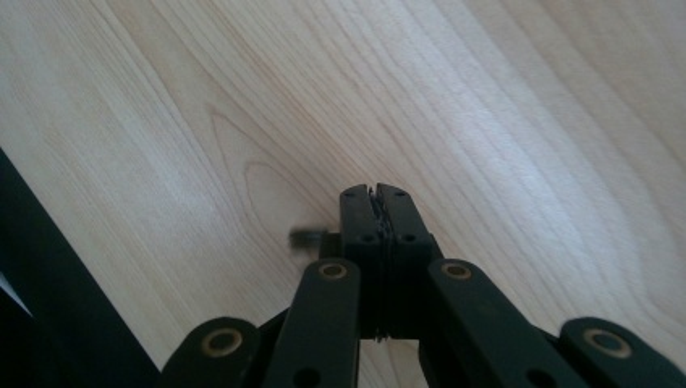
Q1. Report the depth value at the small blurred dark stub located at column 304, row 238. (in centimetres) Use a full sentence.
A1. The small blurred dark stub located at column 304, row 238 appears at a camera distance of 15.6 centimetres.

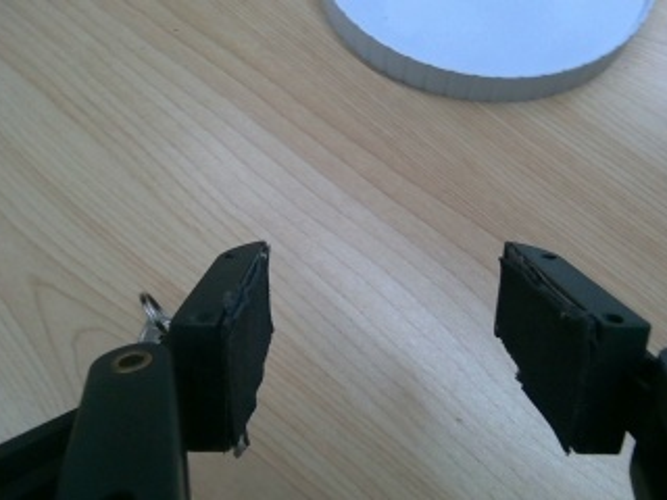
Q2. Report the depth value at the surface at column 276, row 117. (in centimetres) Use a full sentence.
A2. The surface at column 276, row 117 appears at a camera distance of 20.7 centimetres.

